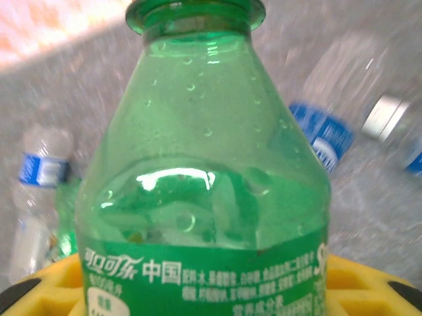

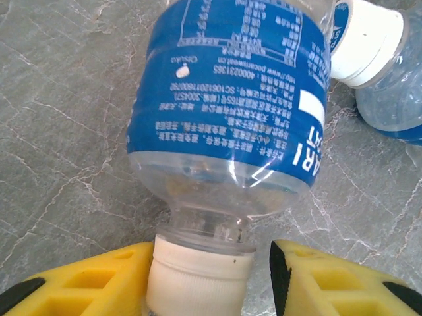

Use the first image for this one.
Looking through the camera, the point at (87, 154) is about 39.9cm away.
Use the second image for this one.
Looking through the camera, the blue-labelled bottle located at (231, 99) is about 6.0cm away.
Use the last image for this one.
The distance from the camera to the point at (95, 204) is 10.7cm.
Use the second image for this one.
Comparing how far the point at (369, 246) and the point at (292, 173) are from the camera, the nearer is the point at (292, 173).
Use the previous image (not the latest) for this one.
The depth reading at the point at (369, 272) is 6.8cm.
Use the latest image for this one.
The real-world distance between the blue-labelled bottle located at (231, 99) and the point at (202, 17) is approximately 2.4cm.
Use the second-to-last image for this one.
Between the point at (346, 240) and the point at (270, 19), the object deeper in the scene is the point at (270, 19).
